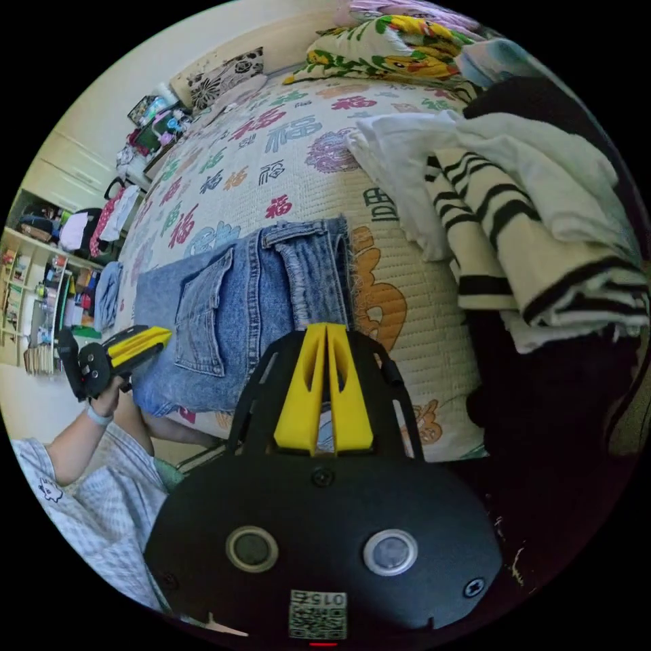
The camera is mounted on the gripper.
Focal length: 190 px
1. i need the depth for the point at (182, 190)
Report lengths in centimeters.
47.3
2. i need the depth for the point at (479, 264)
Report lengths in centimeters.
11.1
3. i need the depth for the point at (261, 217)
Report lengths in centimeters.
31.2
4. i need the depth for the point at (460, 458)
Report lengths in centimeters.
20.5
